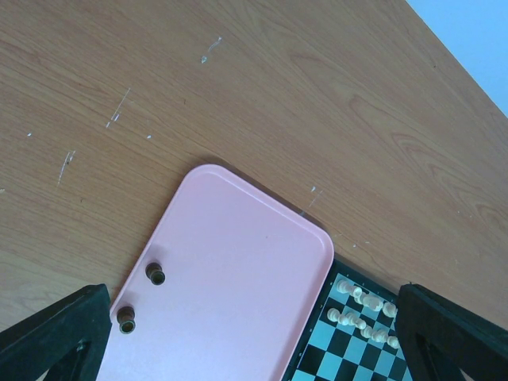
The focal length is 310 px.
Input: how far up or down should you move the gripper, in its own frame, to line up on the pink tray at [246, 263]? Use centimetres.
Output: 15.7 down
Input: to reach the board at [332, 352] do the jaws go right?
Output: Yes.
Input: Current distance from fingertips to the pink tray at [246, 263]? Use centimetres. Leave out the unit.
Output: 27.2
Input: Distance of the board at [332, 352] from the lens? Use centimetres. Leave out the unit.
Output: 40.0
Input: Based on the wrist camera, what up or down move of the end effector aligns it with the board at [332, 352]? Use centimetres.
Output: 28.6 down
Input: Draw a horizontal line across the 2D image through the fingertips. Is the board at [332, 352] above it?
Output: No.
